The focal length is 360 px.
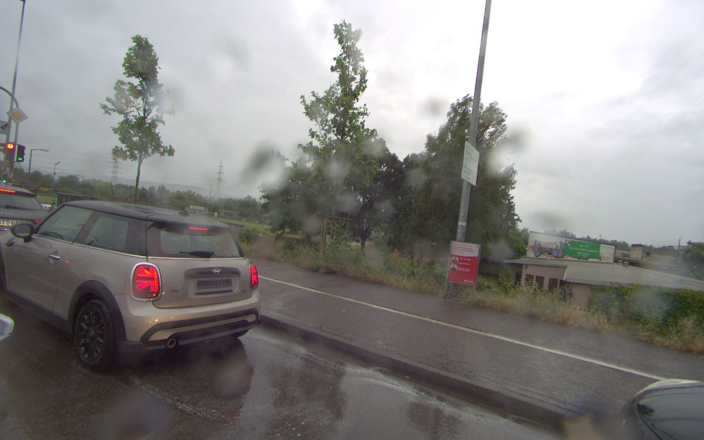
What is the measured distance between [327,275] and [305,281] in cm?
101

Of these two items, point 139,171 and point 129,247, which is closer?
point 129,247

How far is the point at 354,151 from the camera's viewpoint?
1052cm

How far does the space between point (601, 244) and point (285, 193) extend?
1621 inches

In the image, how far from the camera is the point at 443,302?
7601 millimetres

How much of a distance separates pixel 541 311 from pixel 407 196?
31.1m

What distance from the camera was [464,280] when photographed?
26.2ft

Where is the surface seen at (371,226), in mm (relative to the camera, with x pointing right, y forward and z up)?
(2117, 41762, 405)

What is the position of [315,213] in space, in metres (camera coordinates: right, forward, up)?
(-5.08, 48.81, 2.18)

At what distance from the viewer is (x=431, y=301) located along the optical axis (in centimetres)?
755

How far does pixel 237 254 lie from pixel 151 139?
50.0 ft

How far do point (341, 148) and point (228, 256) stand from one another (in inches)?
279

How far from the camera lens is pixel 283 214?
42.7 m

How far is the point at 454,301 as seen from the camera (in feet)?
25.7

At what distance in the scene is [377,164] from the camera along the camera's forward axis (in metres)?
10.7

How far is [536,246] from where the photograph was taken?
51.3 metres

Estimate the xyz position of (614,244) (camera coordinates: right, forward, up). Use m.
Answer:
(33.64, 46.71, -1.81)

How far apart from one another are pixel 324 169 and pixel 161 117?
11.2 metres

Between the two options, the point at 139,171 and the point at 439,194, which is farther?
the point at 439,194

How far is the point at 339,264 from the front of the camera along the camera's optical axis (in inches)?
385

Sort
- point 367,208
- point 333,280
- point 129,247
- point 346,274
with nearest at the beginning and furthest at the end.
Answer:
point 129,247, point 333,280, point 346,274, point 367,208

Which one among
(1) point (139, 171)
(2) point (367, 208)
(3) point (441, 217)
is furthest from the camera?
(2) point (367, 208)

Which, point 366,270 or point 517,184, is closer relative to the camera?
point 366,270
